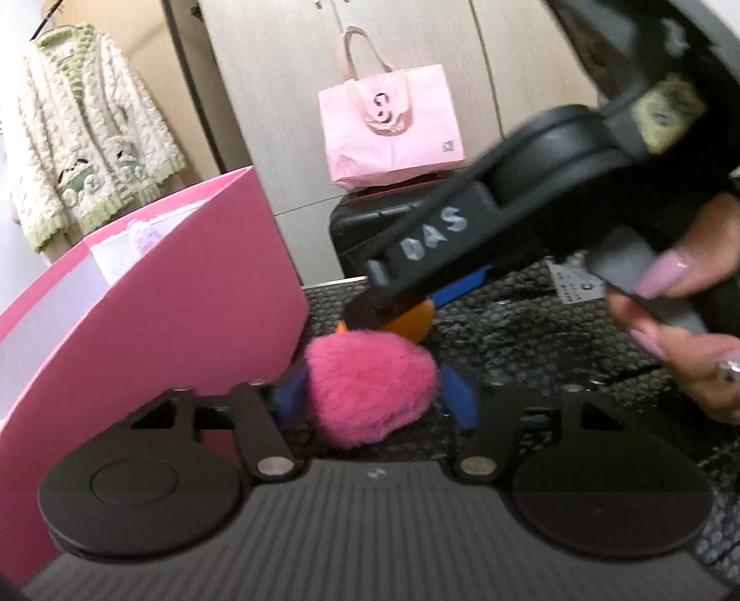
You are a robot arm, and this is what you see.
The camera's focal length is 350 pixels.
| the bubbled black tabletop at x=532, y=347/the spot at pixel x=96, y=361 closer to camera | the spot at pixel x=96, y=361 |
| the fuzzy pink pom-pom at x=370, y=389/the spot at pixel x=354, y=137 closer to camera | the fuzzy pink pom-pom at x=370, y=389 |
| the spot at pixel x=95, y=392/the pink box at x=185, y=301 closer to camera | the spot at pixel x=95, y=392 |
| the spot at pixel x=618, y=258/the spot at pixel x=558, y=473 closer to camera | the spot at pixel x=558, y=473 |
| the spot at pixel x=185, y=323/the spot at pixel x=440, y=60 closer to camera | the spot at pixel x=185, y=323 |
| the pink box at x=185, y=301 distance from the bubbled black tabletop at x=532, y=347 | 162 mm |
